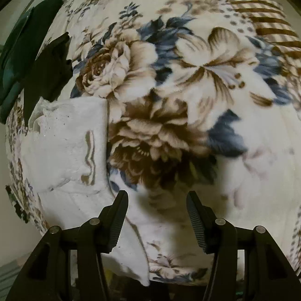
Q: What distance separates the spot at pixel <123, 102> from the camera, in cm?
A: It's about 23.7 centimetres away.
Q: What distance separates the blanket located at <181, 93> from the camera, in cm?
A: It's about 19.8 centimetres away.
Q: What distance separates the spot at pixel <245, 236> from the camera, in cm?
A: It's about 5.6 centimetres away.
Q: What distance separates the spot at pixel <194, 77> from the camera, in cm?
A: It's about 18.5 centimetres away.
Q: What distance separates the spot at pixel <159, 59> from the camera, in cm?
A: It's about 20.3 centimetres away.
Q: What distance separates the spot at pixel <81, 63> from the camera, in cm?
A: It's about 27.8 centimetres away.
